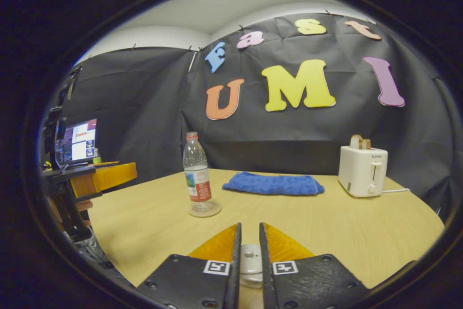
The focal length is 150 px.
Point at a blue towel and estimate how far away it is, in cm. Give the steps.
Location: (273, 184)
Edge pixels: (227, 182), (324, 187)
Apparent size = sqrt((324 - 227)**2 + (187 - 182)**2) = 97 px
Physical size ~ 35.2 cm
Distance from the camera = focal length * physical size / apparent size = 150 * 35.2 / 97 = 54.4 cm
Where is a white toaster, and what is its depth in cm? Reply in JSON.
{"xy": [361, 171], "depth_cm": 34.7}
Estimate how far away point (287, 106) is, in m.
0.684
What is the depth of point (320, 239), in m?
0.222
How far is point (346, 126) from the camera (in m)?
0.536
